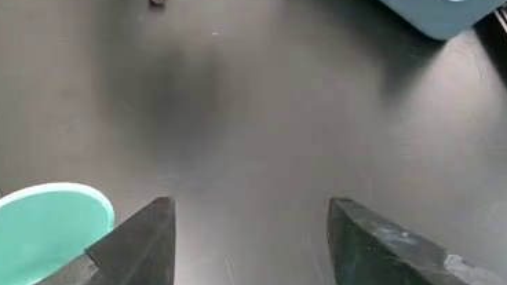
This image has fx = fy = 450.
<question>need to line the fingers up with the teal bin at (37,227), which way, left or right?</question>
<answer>Left.</answer>
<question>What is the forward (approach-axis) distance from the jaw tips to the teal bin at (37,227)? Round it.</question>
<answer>8 centimetres along the approach axis.</answer>
